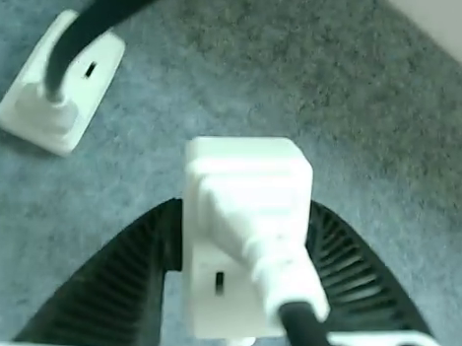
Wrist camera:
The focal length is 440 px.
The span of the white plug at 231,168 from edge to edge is 3.0 centimetres.
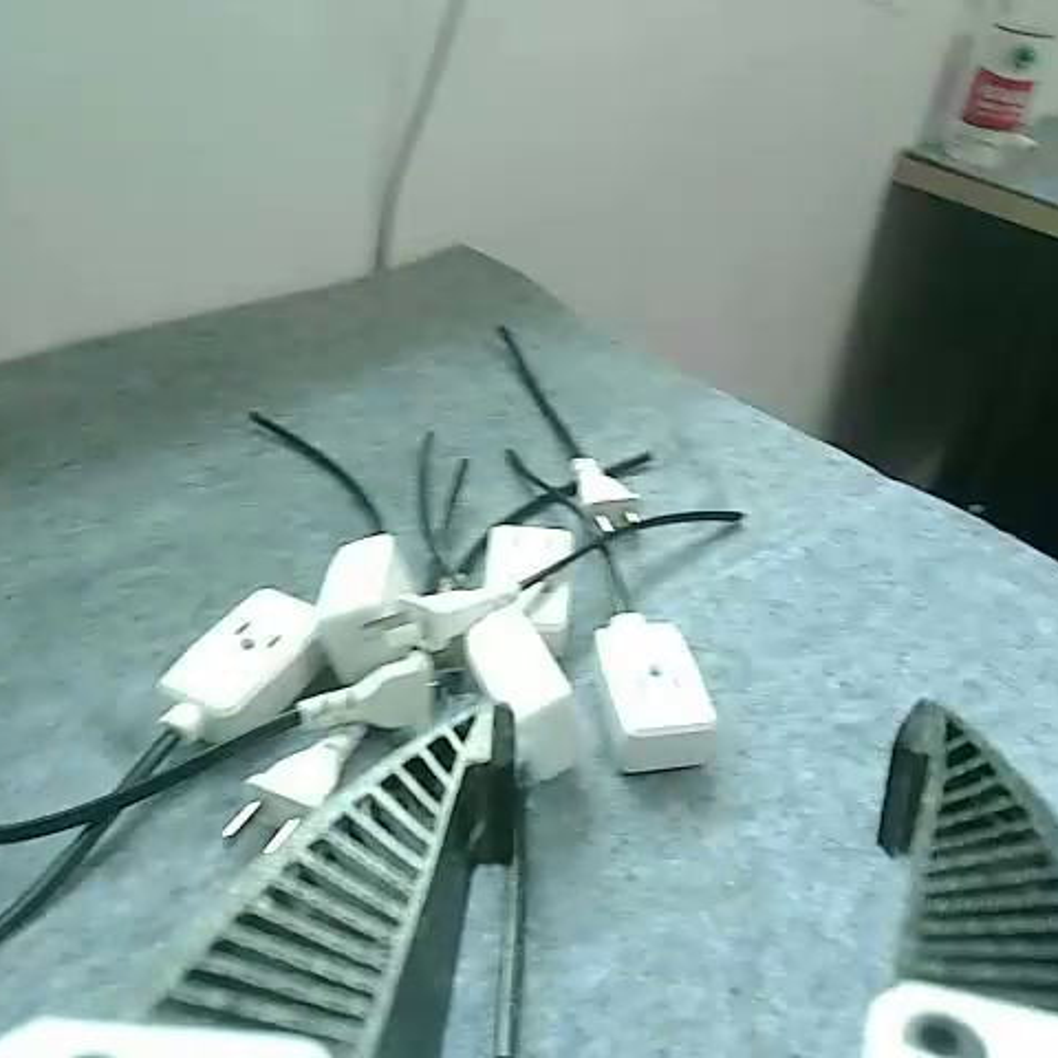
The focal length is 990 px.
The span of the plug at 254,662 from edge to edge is 3.4 centimetres.
